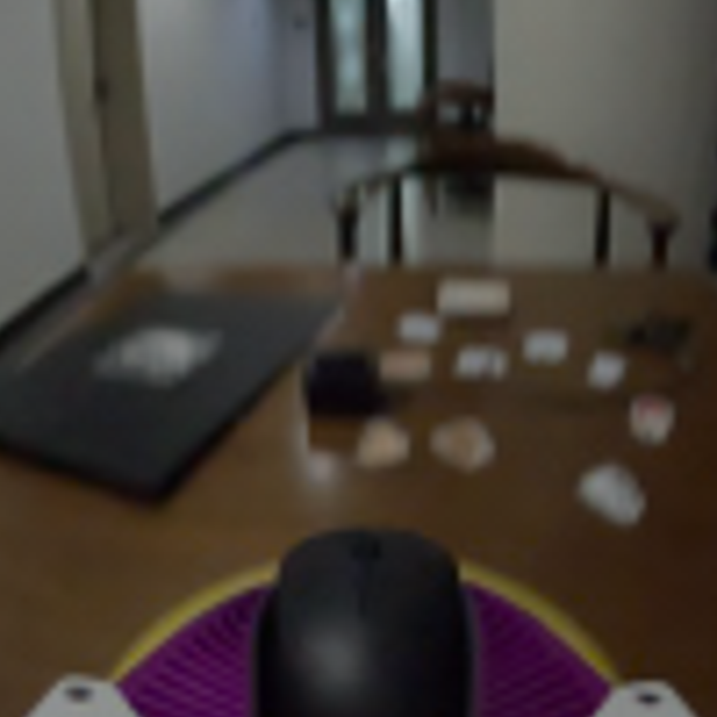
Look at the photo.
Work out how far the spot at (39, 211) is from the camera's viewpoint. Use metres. 2.39
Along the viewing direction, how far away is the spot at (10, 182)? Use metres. 2.16
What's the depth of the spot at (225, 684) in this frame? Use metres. 0.10
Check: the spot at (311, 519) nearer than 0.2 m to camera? no
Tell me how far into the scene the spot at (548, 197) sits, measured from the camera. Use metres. 1.66
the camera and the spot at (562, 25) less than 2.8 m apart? yes
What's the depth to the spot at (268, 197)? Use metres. 4.34
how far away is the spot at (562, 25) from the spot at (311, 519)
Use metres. 1.47
